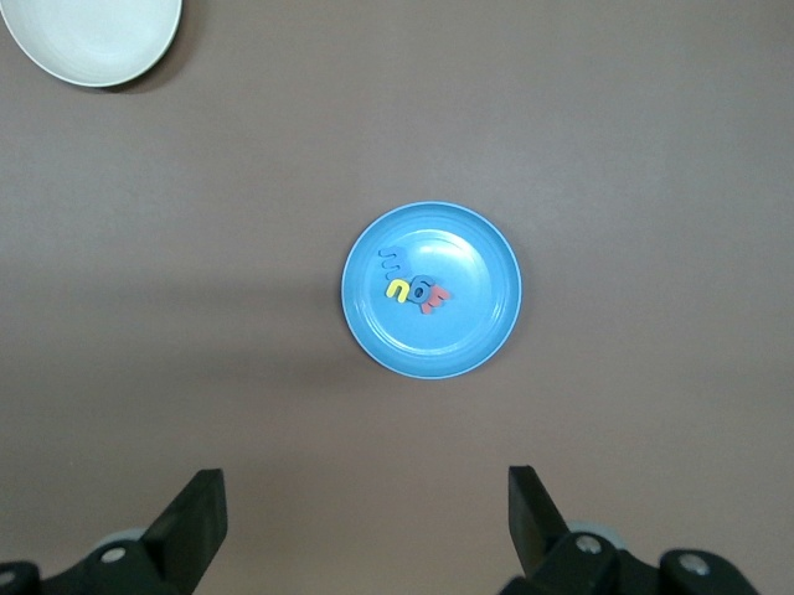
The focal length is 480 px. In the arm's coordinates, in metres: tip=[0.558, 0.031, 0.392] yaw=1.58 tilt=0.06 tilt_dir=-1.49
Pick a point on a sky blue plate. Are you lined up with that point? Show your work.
Sky blue plate: at (444, 265)
Where the gripper would land: (408, 310)
Gap right in the image ≈ 0.041 m
Gap up in the image ≈ 0.051 m
Image right, in the arm's axes = (cos(yaw), sin(yaw)) = (cos(1.58), sin(1.58)) = (-0.009, 1.000)
Image up, in the arm's axes = (-sin(yaw), cos(yaw)) = (-1.000, -0.009)
Move = gap right × image right + gap up × image up = 0.041 × (-0.009, 1.000) + 0.051 × (-1.000, -0.009) = (-0.051, 0.041) m
New position = tip + move = (0.558, 0.031) + (-0.051, 0.041) = (0.507, 0.072) m
Length of the move = √((-0.051)² + 0.041²) = 0.065 m
Lined up (within 0.02 m)? 0.065 ≥ 0.02, so no
